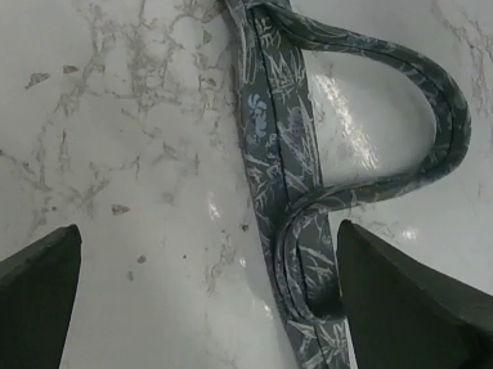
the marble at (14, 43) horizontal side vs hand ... left
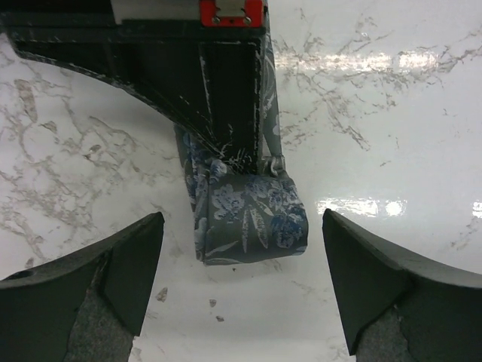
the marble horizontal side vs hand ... right
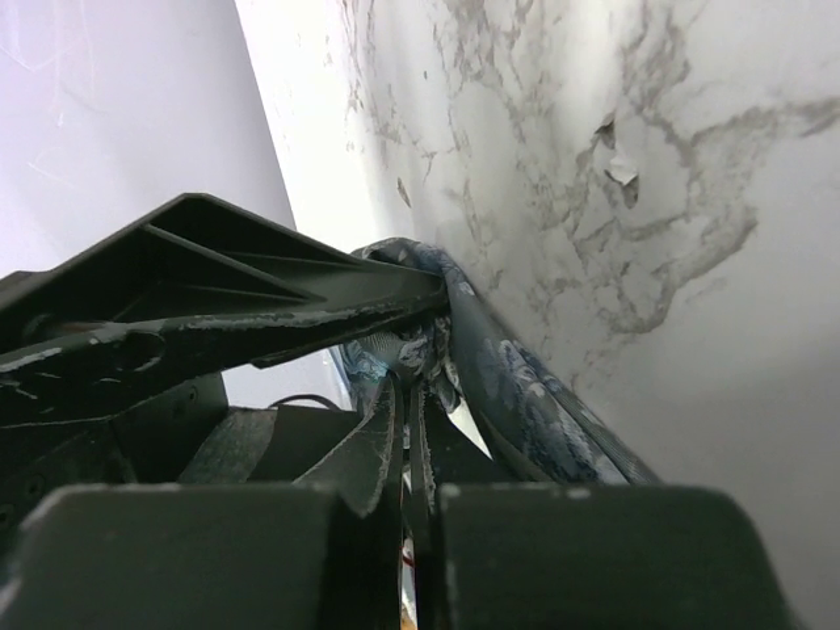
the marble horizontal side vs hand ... right
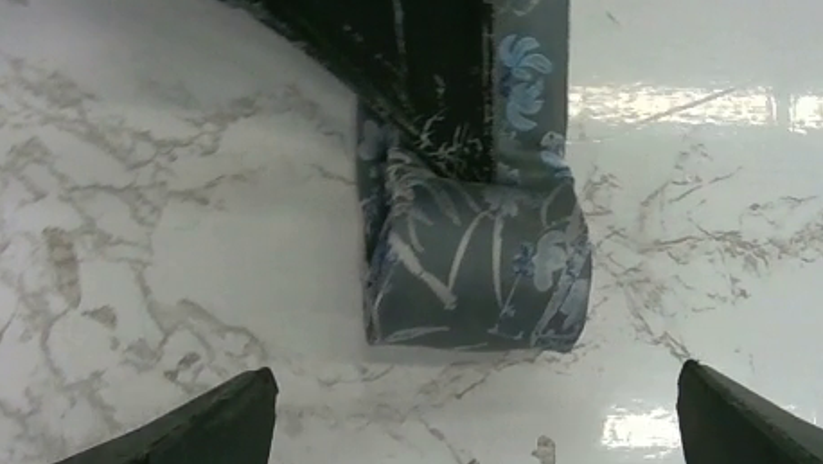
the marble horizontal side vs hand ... left
